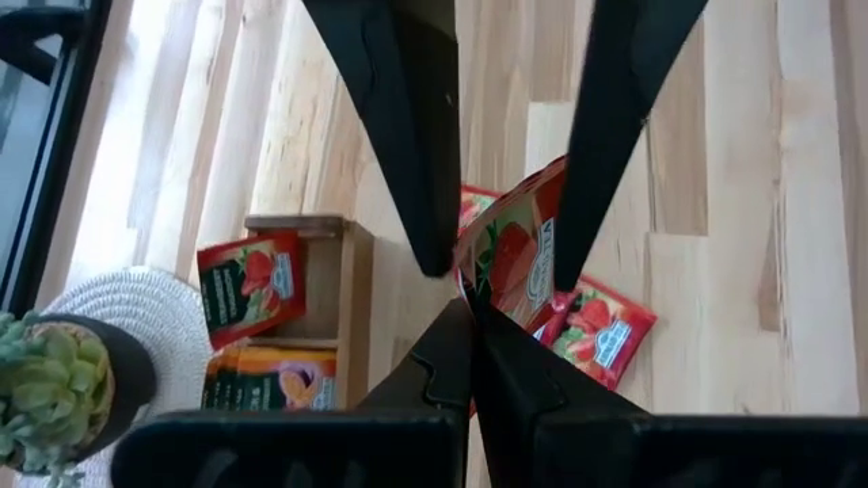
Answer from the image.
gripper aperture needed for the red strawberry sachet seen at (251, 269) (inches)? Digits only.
2.7
